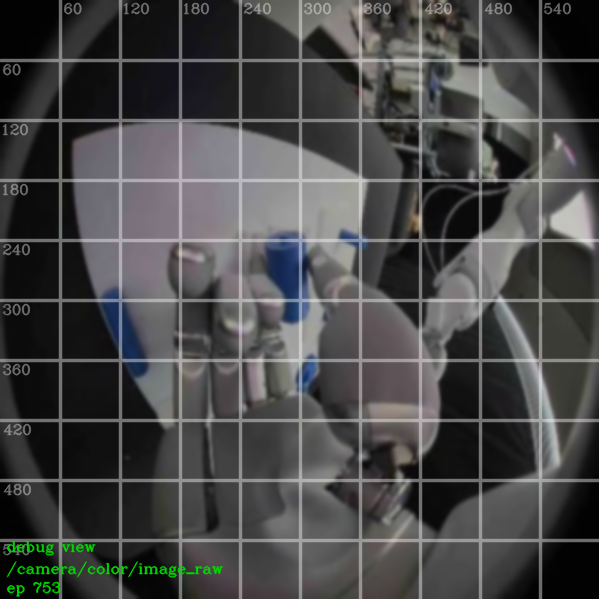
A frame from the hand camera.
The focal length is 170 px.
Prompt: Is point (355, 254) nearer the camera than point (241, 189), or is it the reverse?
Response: point (241, 189)

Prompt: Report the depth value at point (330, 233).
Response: Its depth is about 224 mm.

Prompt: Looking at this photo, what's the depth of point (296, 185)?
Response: About 152 mm.

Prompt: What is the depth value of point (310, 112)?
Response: Approximately 133 mm.

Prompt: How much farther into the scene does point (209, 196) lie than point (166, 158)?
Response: About 30 mm further away.

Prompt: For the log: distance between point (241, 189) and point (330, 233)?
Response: I'd say 142 mm.

